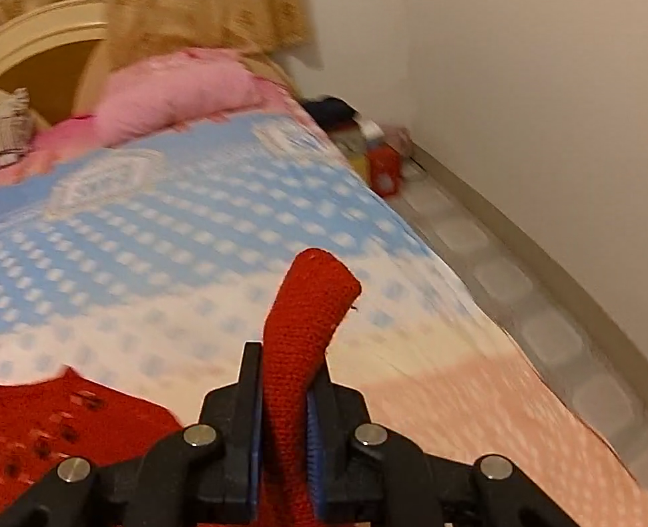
Query: Give the depth of the spot at (19, 410) relative to the camera. Give it in mm.
Result: 404mm.
Query: Give the depth of the spot at (410, 299) relative to the camera. Give it in mm.
Result: 545mm.
Query: Give the depth of the spot at (556, 218) relative to the camera. Give it in mm.
Result: 1271mm.
Query: Give the depth of the spot at (216, 165) relative to the camera. Give it in mm.
Result: 920mm.
